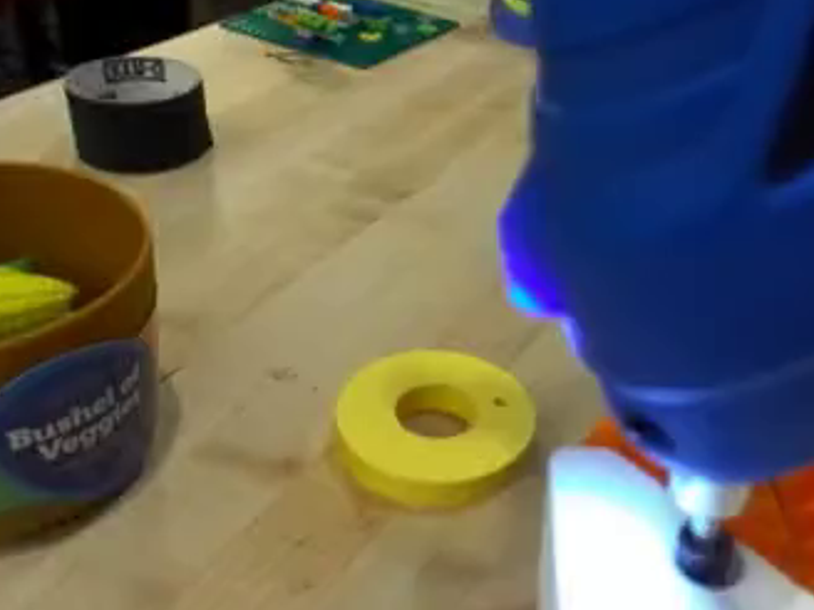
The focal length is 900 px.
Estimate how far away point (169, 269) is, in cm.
50.1
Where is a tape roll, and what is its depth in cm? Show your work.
Location: (140, 110)
Edge pixels: (69, 125), (204, 103)
Size in the image = √((204 - 69)² + (125 - 103)²) = 137 px
Actual size ≈ 8.5 cm
Distance = focal length · actual size / size in the image = 900 · 8.5 / 137 = 55.8 cm
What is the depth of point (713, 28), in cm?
9.4
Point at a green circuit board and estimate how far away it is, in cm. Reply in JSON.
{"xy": [338, 23], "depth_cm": 85.5}
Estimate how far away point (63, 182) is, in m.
0.378
